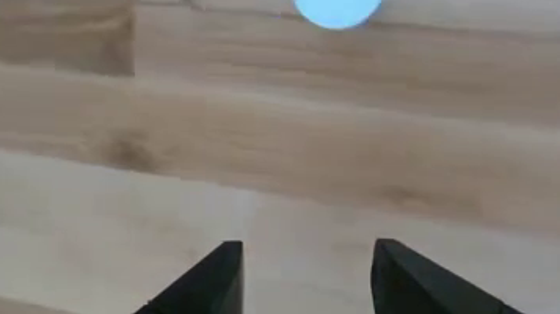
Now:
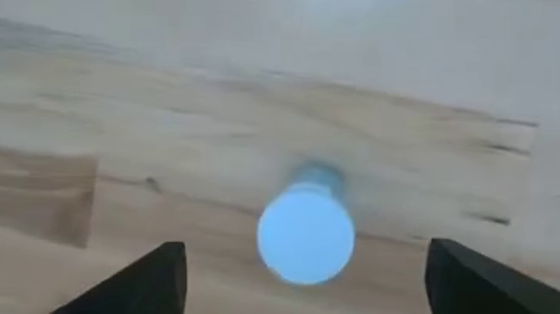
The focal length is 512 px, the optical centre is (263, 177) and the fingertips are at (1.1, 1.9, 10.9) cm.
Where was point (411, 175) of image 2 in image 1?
out of view
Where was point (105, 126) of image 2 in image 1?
out of view
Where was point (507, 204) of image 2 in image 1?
out of view
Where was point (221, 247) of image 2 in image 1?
[262, 58]
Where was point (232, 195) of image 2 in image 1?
[270, 1]
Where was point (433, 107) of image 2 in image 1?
out of view
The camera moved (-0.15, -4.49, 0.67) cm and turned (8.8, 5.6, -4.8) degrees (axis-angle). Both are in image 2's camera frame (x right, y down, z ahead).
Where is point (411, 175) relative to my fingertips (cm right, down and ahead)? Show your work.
Same point in image 1: out of view, so can't triangulate
Depth ≈ 18.8 cm
Right of the camera = (x - centre x) · depth / focal length = (411 - 263) · 18.8 / 512 = 5.4 cm
Down from the camera = (y - centre y) · depth / focal length = (175 - 177) · 18.8 / 512 = -0.1 cm
Offset = (right, down, depth) - fingertips = (5.4, -0.1, 18.8) - (1.1, 1.9, 10.9) = (4.3, -2.0, 7.9) cm
Would the fingertips close on that exact spot? no
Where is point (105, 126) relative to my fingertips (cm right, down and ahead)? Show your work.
Same point in image 1: out of view, so can't triangulate
Depth ≈ 20.5 cm
Right of the camera = (x - centre x) · depth / focal length = (105 - 263) · 20.5 / 512 = -6.3 cm
Down from the camera = (y - centre y) · depth / focal length = (126 - 177) · 20.5 / 512 = -2.0 cm
Offset = (right, down, depth) - fingertips = (-6.3, -2.0, 20.5) - (1.1, 1.9, 10.9) = (-7.4, -3.9, 9.6) cm
Would the fingertips close on that exact spot? no
